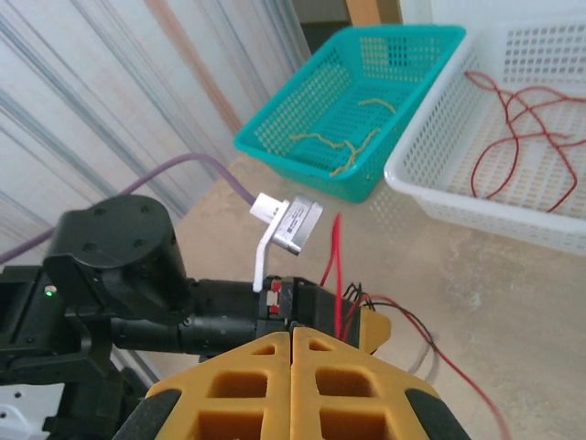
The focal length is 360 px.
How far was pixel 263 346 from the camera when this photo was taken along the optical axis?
8.2 centimetres

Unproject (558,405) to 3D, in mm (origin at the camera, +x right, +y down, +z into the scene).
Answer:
(246, 173, 330)

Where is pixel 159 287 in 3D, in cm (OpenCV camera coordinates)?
(-7.7, 4.1, 21.1)

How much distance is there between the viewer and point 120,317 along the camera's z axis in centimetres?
23.5

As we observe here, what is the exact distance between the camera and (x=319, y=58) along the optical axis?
0.693 m

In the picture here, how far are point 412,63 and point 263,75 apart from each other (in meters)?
0.347

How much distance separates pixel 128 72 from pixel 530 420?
0.742 m

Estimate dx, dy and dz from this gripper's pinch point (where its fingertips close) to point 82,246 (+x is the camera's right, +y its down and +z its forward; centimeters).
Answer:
(-11.7, -1.8, 10.7)

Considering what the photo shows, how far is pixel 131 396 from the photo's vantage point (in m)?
0.469

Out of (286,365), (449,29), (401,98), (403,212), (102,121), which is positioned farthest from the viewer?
(401,98)

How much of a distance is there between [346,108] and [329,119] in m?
0.041

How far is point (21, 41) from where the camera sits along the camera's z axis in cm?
52.1

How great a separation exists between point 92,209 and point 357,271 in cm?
35.8

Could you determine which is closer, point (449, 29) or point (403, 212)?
point (403, 212)

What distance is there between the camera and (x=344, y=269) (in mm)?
507

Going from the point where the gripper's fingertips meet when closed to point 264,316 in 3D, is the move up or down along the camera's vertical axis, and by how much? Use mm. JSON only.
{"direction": "down", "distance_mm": 31}

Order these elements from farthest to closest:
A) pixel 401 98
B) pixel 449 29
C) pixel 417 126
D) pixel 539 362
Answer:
pixel 401 98, pixel 449 29, pixel 417 126, pixel 539 362

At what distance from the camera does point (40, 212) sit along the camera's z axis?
1.970ft

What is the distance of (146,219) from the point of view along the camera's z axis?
0.699ft

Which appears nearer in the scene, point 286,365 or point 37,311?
point 286,365

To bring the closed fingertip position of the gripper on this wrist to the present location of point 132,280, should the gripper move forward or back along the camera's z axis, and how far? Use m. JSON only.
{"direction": "forward", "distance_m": 0.105}

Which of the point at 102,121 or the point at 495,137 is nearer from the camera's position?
the point at 495,137

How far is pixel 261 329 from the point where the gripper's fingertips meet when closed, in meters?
0.142

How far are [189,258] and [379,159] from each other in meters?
0.372

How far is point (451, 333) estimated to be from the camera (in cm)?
40.2

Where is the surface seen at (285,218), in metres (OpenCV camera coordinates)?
(-0.004, 0.001, 0.259)

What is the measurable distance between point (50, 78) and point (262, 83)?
1.436 feet
